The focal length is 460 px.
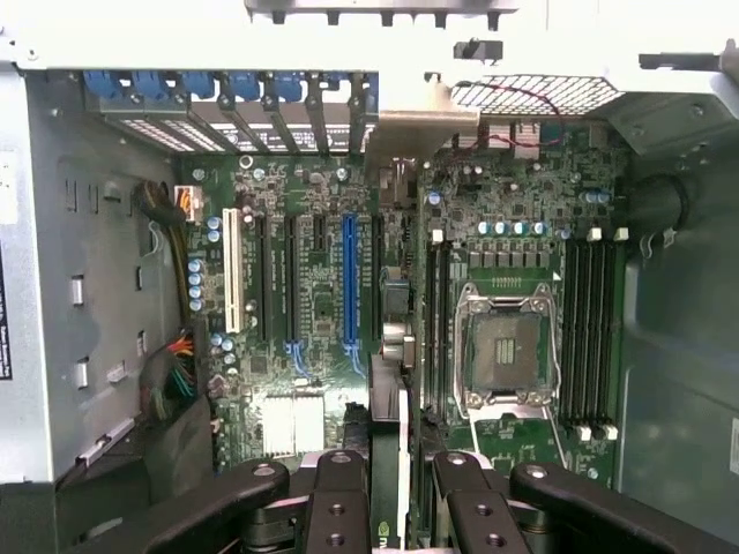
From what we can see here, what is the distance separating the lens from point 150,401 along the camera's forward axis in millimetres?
261

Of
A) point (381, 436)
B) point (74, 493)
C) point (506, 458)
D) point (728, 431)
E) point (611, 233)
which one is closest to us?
point (381, 436)

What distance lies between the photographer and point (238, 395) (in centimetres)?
33.2

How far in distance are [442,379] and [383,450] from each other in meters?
0.218

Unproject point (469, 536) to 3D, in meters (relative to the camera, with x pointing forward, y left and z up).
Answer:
(0.075, -0.017, -0.042)

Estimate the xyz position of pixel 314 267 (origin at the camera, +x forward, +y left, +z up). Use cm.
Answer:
(32.7, 3.9, 1.1)

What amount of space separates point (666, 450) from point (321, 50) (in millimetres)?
319

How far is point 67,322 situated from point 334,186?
0.187m

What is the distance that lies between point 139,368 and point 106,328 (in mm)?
44

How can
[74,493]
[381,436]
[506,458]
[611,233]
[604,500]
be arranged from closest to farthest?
[604,500]
[381,436]
[74,493]
[611,233]
[506,458]

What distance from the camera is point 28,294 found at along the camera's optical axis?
0.584 ft

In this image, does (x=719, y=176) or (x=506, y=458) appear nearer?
(x=719, y=176)

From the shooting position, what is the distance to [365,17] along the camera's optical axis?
0.332 metres

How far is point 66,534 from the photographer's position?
0.188 m

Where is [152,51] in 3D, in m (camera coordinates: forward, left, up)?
(0.168, 0.081, 0.087)

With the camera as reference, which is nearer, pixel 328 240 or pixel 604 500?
pixel 604 500

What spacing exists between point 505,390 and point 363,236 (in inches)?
6.18

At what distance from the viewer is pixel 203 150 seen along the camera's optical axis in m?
0.300

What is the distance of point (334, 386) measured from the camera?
1.099 feet

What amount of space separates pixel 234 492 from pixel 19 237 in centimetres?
15.2

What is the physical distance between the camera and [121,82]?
0.204m

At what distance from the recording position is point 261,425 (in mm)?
335

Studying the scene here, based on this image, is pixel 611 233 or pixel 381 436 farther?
pixel 611 233
